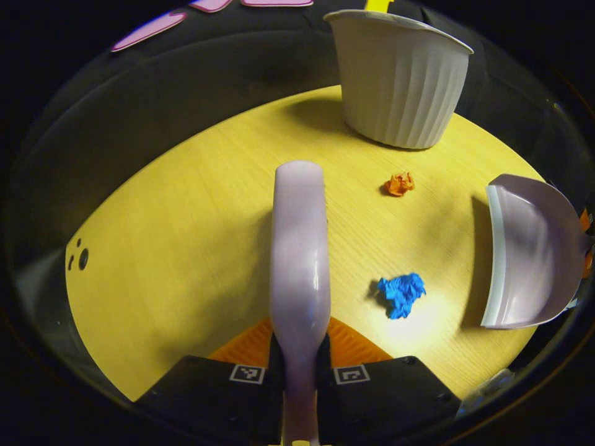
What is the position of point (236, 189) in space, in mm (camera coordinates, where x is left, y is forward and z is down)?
(73, 225, -46)

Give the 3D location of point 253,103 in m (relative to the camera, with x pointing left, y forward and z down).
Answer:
(0.085, 0.315, -0.265)

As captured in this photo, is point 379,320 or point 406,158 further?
point 406,158

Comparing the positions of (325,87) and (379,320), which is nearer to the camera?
(379,320)

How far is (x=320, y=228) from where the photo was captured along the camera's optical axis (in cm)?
13.5

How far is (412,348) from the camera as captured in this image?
122 millimetres

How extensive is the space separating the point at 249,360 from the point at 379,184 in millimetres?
221

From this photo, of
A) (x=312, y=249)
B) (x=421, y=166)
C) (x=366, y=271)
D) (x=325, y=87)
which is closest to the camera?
(x=312, y=249)

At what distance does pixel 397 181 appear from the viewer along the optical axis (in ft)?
0.62

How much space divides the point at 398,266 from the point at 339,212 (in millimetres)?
85

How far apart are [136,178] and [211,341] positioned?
33.4 cm

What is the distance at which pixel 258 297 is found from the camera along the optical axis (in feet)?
0.54

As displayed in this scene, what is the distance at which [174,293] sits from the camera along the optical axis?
0.17 m

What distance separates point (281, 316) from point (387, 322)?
99 millimetres

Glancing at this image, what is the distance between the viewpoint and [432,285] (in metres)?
0.15

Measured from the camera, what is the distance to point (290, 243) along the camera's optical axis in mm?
128

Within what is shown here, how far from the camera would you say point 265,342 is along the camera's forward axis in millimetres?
103

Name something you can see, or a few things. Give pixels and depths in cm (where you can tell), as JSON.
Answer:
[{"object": "dustpan", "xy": [524, 254]}, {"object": "pale lilac broom", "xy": [300, 247], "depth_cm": 12.7}, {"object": "white ribbed garbage bin", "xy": [399, 81]}, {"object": "blue paper scrap", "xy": [401, 294], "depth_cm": 14.2}, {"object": "yellow worktop", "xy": [180, 247], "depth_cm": 19.5}, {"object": "orange scrap", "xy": [399, 184], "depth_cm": 19.1}]
